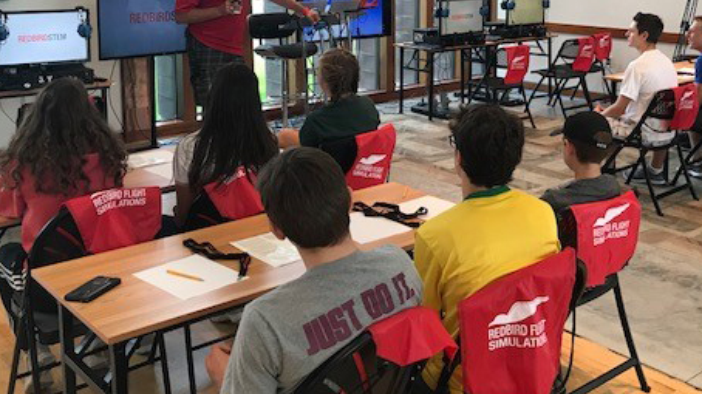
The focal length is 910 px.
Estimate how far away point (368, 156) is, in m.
3.98
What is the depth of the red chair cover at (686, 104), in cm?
585.2
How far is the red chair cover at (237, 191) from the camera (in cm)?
321.7
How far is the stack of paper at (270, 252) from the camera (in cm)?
277.9
